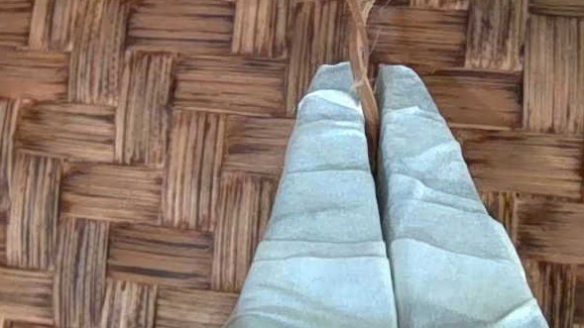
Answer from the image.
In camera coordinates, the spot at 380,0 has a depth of 6.0 inches.
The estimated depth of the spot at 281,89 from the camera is 6.3 inches.
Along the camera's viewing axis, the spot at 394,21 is 6.0 inches out.
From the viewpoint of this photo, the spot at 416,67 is 5.9 inches away.
